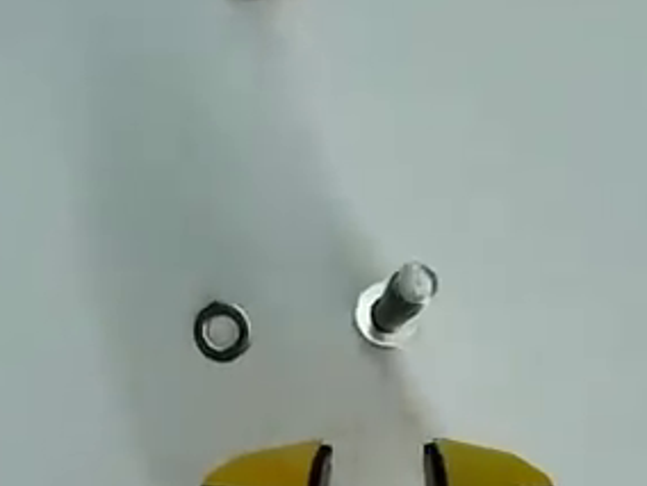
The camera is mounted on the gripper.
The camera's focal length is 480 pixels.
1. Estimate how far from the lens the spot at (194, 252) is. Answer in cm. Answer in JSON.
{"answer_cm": 16.2}
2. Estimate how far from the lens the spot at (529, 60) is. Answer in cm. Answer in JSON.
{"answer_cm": 17.8}
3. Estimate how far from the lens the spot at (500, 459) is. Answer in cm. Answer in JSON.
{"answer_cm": 9.0}
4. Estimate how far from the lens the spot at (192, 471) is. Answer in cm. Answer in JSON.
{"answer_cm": 14.3}
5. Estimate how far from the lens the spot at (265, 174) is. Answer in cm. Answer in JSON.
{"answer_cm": 16.8}
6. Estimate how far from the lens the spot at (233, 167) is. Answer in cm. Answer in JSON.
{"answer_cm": 16.9}
